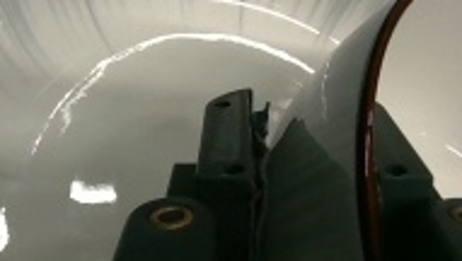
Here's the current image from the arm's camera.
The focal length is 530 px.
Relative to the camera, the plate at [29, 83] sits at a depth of 5 inches.
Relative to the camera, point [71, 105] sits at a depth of 5 inches.
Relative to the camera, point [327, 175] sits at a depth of 3 inches.
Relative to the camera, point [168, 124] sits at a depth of 6 inches.
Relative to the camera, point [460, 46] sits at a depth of 6 inches.
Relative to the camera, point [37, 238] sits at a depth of 5 inches.
